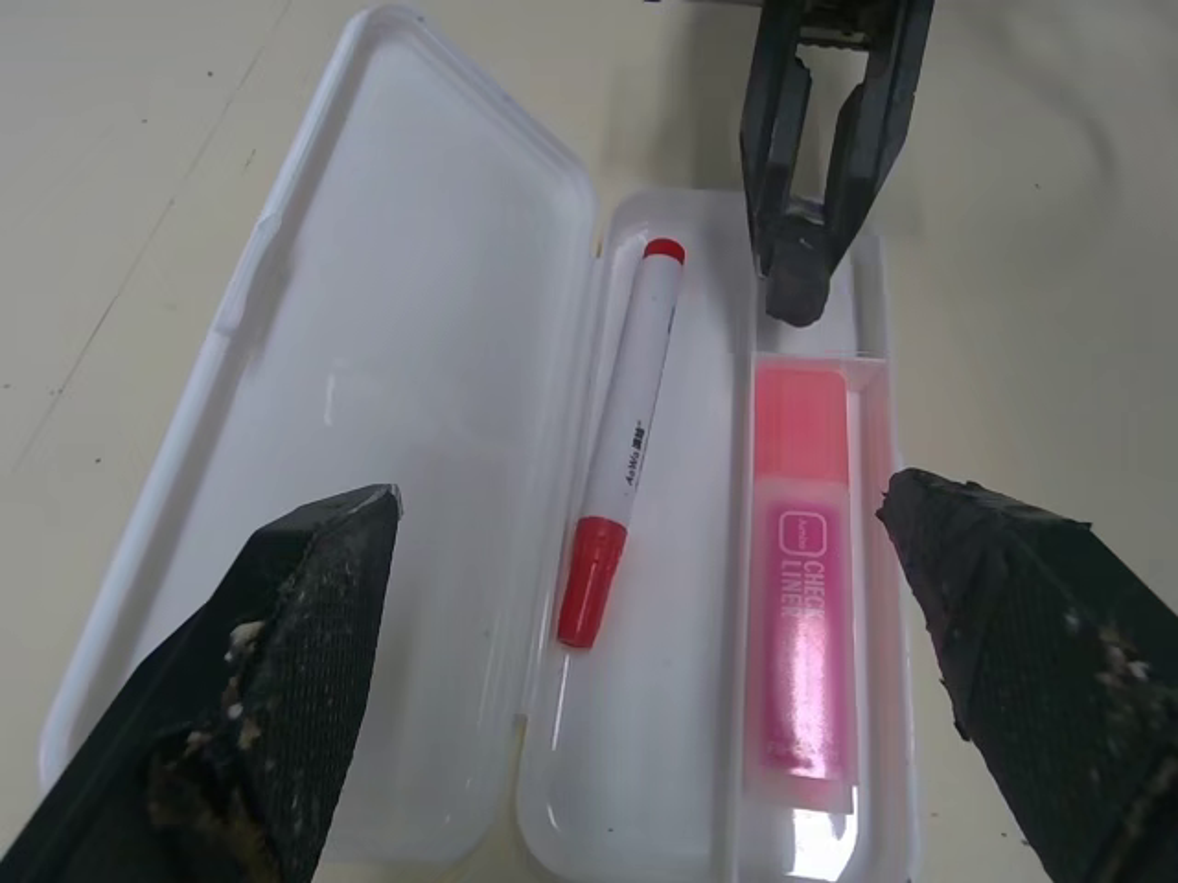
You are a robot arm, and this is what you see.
The camera is separated from the slim white red-capped marker @ (x=619, y=446) by 20.7 centimetres.
The slim white red-capped marker @ (x=619, y=446) is roughly 1.4 centimetres across.
Taking depth into account, the chunky pink highlighter @ (x=803, y=563) and the slim white red-capped marker @ (x=619, y=446) are 5.9 centimetres apart.
From where the picture was taken, the chunky pink highlighter @ (x=803, y=563) is about 18.4 centimetres away.
